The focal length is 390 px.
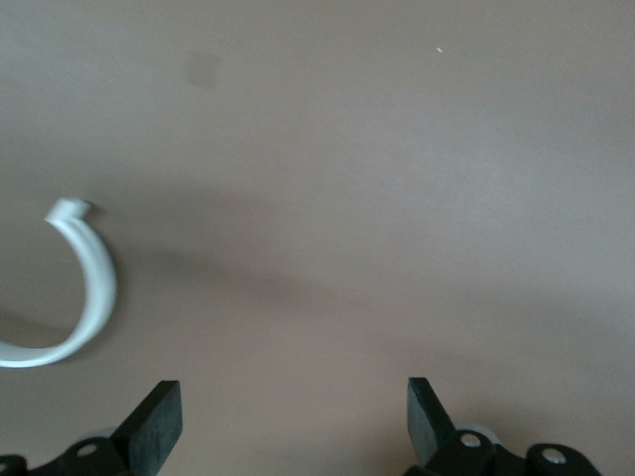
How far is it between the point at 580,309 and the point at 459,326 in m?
0.131

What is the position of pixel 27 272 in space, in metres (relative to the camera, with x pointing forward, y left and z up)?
(0.368, 0.283, -0.029)

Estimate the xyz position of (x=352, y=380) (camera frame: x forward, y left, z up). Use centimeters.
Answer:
(40.5, -3.4, -14.6)

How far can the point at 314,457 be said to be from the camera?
420mm

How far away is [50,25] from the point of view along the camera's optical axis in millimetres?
331

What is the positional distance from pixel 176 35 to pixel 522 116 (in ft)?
1.074

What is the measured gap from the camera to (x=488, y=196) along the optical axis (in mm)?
376

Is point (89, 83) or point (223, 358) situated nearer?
point (89, 83)

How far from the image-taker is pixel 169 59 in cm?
34.0

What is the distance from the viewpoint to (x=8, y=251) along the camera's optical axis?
1.191 feet

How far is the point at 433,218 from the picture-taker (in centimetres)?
37.8

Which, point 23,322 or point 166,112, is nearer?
point 166,112

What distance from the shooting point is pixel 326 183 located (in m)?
0.367

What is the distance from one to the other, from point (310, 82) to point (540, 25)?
218mm

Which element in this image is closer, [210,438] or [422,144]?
[422,144]

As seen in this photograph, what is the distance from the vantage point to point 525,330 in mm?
404
